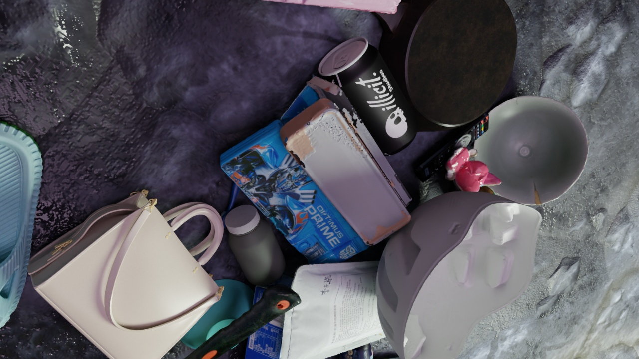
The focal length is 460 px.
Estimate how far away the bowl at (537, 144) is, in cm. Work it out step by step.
Edges: (474, 147), (588, 147)
True size ~ 18.9 cm
Size in pixels = 588 - 474 = 114 px
Distance = focal length * true size / size in pixels = 460 * 18.9 / 114 = 76.3 cm
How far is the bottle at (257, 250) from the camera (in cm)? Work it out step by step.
Edges: (237, 206), (271, 284)
True size ~ 11.3 cm
Size in pixels = sqrt((271 - 237)**2 + (284 - 206)**2) = 85 px
Distance = focal length * true size / size in pixels = 460 * 11.3 / 85 = 61.2 cm
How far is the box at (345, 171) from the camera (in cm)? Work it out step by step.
Edges: (308, 81), (404, 226)
True size ~ 21.9 cm
Size in pixels = sqrt((404 - 308)**2 + (226 - 81)**2) = 174 px
Distance = focal length * true size / size in pixels = 460 * 21.9 / 174 = 57.9 cm
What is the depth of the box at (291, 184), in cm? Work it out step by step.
Edges: (249, 136), (338, 262)
True size ~ 20.8 cm
Size in pixels = sqrt((338 - 249)**2 + (262 - 136)**2) = 154 px
Distance = focal length * true size / size in pixels = 460 * 20.8 / 154 = 62.1 cm
